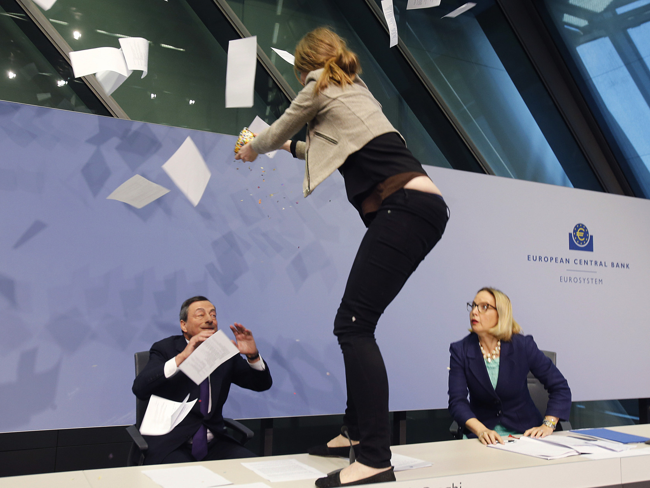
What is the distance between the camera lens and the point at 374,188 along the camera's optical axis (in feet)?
4.42

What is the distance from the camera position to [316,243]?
3162 mm

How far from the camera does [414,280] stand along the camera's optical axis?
3.43 meters

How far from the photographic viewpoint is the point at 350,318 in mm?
1265

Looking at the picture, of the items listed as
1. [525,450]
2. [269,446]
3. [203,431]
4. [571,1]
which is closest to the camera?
[525,450]

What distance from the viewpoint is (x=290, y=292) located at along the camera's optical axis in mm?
3031

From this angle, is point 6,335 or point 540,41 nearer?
point 6,335

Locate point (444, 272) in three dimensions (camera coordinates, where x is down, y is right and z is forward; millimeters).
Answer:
(191, 801, 3554)

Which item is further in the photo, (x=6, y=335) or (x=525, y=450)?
(x=6, y=335)

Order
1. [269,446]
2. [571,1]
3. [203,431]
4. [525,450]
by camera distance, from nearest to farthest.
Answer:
[525,450]
[203,431]
[269,446]
[571,1]

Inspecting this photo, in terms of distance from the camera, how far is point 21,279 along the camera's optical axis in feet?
8.00

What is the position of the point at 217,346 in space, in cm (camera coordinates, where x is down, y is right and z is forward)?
(38, -40, 198)

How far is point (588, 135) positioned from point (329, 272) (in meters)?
3.36

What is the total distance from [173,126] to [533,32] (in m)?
3.73

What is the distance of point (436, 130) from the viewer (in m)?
4.36

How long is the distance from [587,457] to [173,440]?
150 centimetres

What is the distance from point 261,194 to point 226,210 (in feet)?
0.76

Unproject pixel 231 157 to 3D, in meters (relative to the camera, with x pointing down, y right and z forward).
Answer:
(-0.49, -0.53, 3.02)

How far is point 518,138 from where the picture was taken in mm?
4846

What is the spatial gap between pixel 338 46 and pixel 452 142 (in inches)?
125

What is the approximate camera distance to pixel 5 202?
246cm

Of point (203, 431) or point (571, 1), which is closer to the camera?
point (203, 431)

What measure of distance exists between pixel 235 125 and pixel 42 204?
1.41 meters
